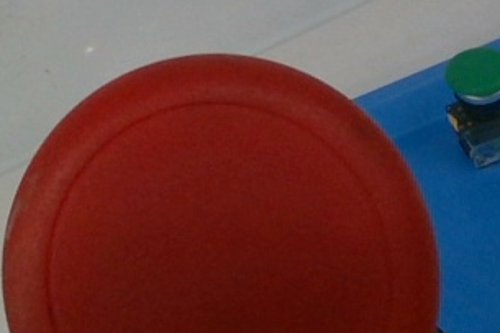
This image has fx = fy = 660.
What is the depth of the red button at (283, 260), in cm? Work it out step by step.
Physical size ≈ 4.3 cm
Endpoints: (2, 260), (438, 260)
Size in pixels = 438 - 2 = 436 px
Distance from the camera = focal length · physical size / size in pixels = 660 · 4.3 / 436 = 6.5 cm
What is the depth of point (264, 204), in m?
0.063
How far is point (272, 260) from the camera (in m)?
0.062
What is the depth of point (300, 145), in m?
0.063
